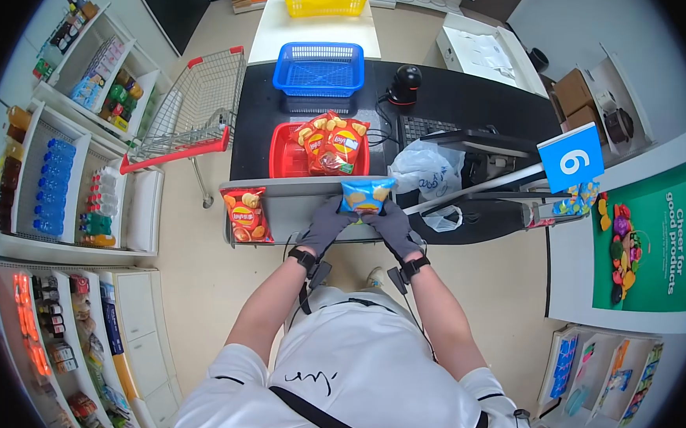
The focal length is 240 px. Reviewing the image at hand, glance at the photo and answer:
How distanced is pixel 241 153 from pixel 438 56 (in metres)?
1.383

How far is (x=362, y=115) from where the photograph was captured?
2.611ft

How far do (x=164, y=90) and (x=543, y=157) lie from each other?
236.6 centimetres

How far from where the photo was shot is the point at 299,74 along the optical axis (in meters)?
0.787

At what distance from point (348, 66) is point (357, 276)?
117.6cm

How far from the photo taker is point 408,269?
0.521 m

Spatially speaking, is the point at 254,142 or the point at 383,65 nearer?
the point at 254,142

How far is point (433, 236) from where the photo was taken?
778mm

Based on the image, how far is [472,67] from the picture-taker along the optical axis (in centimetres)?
103.1

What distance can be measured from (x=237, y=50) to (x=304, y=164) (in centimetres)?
93.2

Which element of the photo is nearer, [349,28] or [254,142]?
[254,142]

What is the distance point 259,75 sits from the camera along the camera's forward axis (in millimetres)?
784

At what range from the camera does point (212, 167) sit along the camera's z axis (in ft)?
4.685

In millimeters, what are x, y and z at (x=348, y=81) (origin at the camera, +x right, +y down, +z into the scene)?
(17, -479, 780)

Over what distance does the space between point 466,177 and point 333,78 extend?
0.594 meters

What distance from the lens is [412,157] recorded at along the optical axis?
26.76 inches

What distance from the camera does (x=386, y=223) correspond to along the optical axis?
58.4 centimetres

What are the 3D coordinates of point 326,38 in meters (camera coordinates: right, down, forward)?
(-0.072, -0.729, 0.808)

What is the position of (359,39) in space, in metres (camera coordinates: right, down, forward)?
(0.068, -0.740, 0.823)

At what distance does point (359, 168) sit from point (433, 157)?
23.1cm
